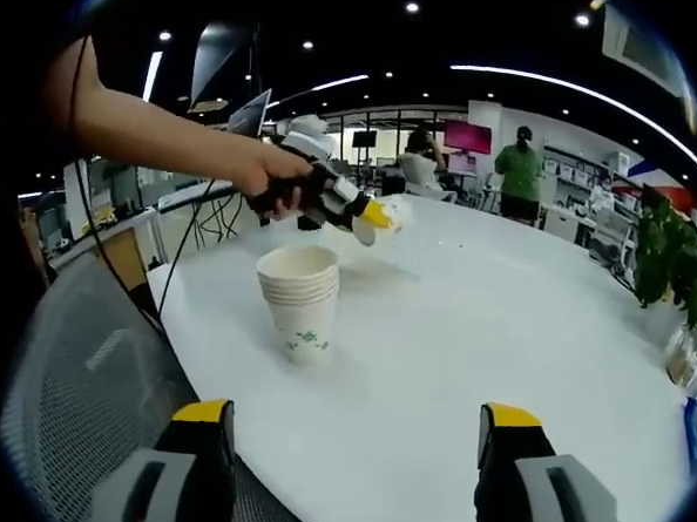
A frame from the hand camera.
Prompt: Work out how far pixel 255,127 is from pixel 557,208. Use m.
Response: 3.112

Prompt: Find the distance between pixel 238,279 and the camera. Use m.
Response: 0.411

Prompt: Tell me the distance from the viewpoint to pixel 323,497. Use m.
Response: 0.115

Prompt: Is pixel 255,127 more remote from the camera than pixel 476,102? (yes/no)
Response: no

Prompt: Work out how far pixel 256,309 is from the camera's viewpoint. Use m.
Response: 0.332

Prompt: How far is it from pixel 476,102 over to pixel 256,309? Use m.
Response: 5.411

